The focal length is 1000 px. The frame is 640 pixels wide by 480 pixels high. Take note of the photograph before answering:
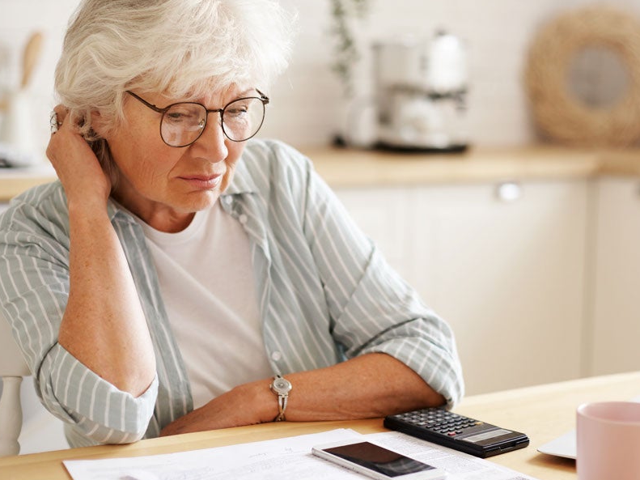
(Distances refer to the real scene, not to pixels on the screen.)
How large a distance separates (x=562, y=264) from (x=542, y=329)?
0.71ft

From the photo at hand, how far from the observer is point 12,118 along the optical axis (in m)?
2.77

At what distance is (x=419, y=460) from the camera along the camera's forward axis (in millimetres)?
1024

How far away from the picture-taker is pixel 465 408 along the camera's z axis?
1240mm

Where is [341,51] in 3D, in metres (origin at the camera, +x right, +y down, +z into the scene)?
(0.07, -0.62, 3.32)

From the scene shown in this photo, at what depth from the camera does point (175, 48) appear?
4.29 feet

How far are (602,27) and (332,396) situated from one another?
269 cm

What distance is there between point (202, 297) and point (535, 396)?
0.51 metres

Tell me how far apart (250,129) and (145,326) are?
0.32 m

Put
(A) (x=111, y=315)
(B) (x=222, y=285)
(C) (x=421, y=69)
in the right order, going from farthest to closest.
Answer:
1. (C) (x=421, y=69)
2. (B) (x=222, y=285)
3. (A) (x=111, y=315)

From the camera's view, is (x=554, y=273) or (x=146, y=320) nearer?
(x=146, y=320)

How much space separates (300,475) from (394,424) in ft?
0.67

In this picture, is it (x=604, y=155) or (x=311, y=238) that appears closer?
(x=311, y=238)

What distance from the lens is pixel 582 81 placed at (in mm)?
3874

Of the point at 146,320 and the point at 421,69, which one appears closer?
the point at 146,320

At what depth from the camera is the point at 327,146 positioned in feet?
11.1

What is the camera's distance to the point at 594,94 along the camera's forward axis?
12.8ft

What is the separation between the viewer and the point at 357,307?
1.48 metres

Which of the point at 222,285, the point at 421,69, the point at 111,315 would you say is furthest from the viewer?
the point at 421,69

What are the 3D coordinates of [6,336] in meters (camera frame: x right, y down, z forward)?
(-0.39, 0.12, 1.27)

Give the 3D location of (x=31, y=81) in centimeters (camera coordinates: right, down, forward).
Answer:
(-83, -46, 295)

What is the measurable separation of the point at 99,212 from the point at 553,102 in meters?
2.61

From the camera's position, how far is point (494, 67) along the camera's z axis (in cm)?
368
